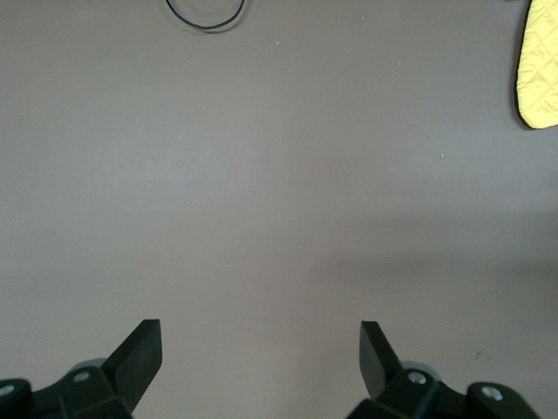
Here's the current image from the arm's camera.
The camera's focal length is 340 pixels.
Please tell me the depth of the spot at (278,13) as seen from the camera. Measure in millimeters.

599 mm

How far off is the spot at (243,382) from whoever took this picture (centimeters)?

63.8 cm

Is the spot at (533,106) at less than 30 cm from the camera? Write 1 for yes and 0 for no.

0

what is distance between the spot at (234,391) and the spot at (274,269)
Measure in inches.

9.8 in

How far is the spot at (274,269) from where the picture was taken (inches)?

24.5 in

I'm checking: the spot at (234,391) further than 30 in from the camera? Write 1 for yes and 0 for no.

0

